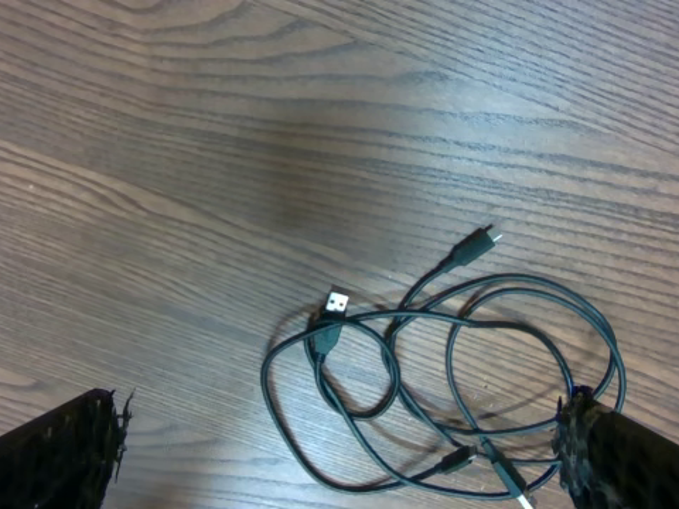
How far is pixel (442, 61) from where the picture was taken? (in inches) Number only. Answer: 10.0
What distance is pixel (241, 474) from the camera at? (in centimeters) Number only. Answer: 34.1
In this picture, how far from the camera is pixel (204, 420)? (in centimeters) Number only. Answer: 33.0
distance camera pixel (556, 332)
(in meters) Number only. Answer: 0.293
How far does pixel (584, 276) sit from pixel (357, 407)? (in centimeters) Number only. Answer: 17.2
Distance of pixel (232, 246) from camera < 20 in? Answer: Yes
